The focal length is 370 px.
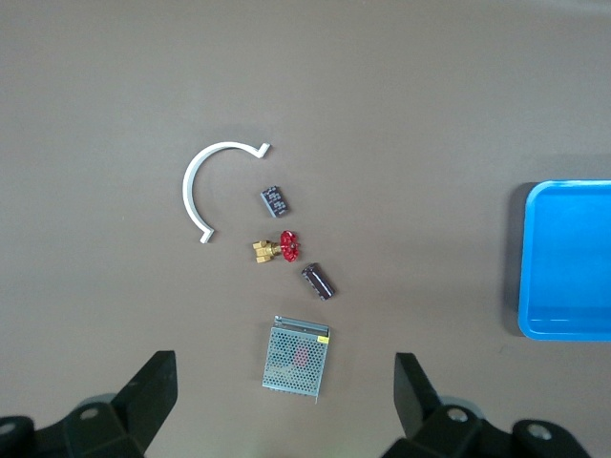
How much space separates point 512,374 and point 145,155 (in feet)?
2.46

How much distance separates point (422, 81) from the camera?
59.9 centimetres

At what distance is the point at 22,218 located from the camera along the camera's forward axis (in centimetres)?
66.0

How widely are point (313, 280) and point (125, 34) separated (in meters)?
0.52

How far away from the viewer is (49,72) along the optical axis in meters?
0.63

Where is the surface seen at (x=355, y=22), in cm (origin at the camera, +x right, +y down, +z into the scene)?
(7.6, -34.0, 59.3)

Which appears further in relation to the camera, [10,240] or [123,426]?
[10,240]

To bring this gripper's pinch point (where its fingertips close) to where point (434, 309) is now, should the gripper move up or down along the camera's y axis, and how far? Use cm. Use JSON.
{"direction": "down", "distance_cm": 7.1}

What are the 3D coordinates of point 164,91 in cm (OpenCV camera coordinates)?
(-24.3, -24.0, 62.1)

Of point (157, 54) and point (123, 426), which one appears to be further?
point (157, 54)

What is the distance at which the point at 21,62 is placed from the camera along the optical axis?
0.63 m

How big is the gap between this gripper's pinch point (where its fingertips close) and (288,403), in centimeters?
57.1

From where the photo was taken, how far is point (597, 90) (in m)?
0.59

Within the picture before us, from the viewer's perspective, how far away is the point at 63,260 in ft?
2.18

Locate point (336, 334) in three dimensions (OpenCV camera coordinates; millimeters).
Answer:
(50, 180, 657)

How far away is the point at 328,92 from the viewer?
1.996 ft

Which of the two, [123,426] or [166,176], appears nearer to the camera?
[123,426]

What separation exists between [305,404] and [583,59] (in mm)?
743

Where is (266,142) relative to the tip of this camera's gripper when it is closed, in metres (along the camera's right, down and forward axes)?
(-0.060, -0.215, 0.459)

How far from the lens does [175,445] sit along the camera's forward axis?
0.70 m

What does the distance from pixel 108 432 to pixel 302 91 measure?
1.939 feet

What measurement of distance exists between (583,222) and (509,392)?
32.1 centimetres

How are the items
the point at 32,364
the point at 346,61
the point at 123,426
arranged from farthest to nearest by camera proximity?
the point at 32,364 → the point at 346,61 → the point at 123,426

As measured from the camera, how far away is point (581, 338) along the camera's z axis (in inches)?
23.74

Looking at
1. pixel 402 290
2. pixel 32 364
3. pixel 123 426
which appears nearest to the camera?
pixel 123 426

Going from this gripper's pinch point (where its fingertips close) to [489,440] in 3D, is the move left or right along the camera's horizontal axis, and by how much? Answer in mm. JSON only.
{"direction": "right", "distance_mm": 60}

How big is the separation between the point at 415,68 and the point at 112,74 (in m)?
0.51
